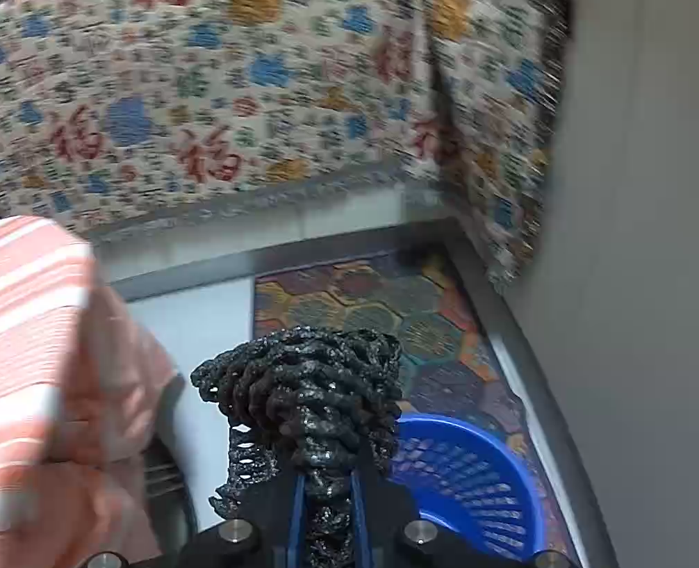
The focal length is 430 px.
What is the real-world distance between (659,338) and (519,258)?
26.6cm

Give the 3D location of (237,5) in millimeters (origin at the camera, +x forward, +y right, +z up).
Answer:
(547, -170, 449)

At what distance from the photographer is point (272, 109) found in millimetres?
684

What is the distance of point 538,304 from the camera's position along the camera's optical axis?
594 millimetres

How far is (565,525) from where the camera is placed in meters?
0.51

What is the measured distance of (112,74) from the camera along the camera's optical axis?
56.7 centimetres

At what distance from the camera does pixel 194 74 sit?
610 mm

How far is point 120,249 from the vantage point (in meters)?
0.85

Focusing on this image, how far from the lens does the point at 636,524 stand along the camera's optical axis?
36.4 cm

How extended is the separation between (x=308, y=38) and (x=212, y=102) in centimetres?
19.5

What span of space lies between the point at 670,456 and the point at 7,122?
3.662 feet

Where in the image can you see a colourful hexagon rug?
(403, 327)

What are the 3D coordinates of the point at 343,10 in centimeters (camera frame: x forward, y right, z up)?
(58.1, -0.5, 44.8)

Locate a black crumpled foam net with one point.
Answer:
(313, 403)

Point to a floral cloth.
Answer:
[229,83]

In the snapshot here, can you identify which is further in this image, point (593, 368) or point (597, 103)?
point (593, 368)

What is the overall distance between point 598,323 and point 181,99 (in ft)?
2.35

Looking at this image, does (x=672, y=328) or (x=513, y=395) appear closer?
(x=672, y=328)

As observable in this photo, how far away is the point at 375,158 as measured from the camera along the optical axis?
78.3 cm

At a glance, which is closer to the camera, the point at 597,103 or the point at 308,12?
the point at 597,103
